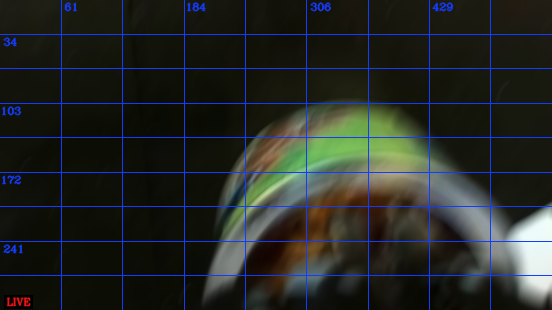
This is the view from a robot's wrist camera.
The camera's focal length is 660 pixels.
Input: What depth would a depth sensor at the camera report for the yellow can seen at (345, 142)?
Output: about 0.188 meters
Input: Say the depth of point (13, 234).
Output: about 0.237 meters
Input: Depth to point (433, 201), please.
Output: about 0.171 meters
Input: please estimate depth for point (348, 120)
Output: about 0.209 meters
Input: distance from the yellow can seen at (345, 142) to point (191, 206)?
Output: about 0.073 meters
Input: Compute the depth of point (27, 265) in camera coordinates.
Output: about 0.241 meters
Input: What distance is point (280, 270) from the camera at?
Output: about 0.187 meters
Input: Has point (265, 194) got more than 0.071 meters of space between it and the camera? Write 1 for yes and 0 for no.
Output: 1
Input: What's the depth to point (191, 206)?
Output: about 0.236 meters
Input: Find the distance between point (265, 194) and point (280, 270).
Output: about 0.029 meters
